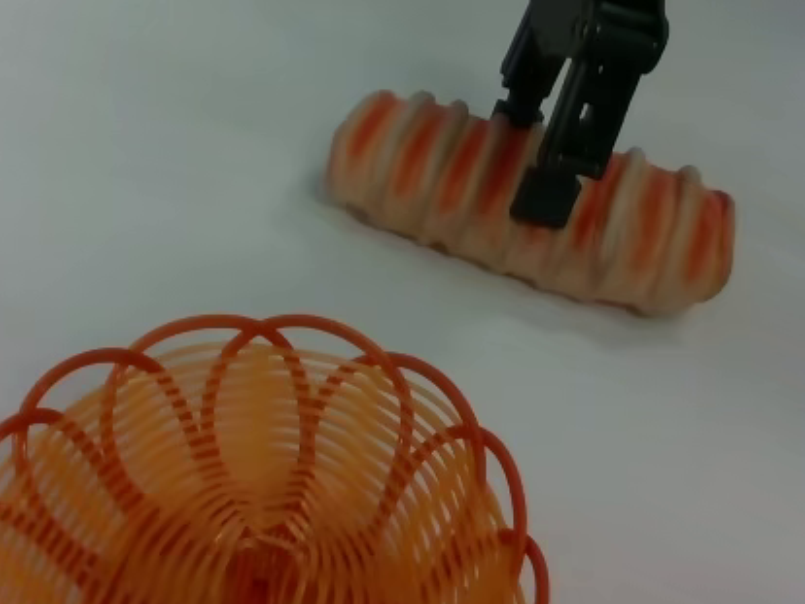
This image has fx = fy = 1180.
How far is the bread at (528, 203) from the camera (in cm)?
38.2
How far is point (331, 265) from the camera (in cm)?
40.4
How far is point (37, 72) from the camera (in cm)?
48.4
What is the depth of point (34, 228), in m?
0.40
